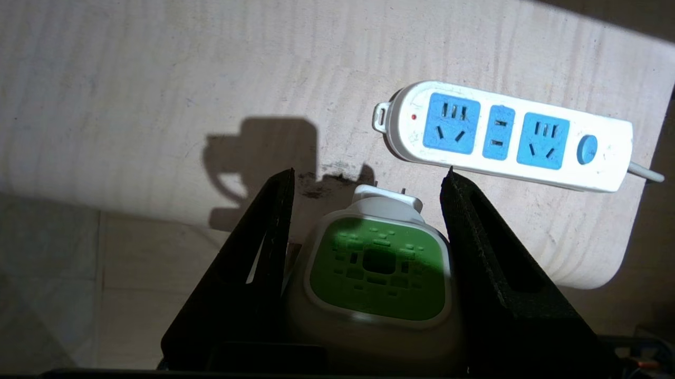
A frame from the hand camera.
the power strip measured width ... 52 mm
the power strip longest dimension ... 183 mm
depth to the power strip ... 219 mm
